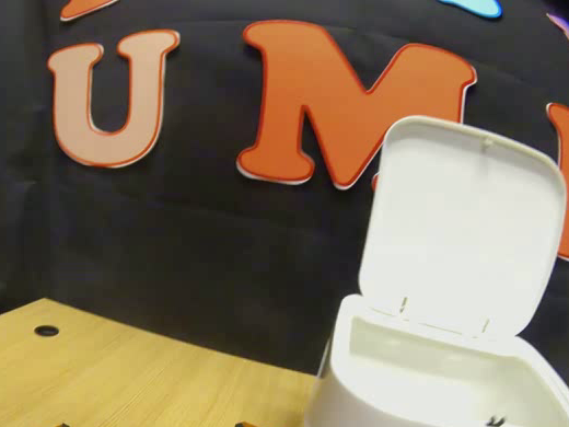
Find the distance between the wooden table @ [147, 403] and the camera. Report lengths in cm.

Approx. 44.9 cm.

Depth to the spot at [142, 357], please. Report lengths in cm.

Approx. 57.4 cm.

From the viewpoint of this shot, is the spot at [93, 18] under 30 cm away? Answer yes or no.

No.

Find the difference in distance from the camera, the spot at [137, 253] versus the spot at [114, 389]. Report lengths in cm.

Approx. 17.5 cm.

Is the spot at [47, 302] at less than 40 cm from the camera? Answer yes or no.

No.

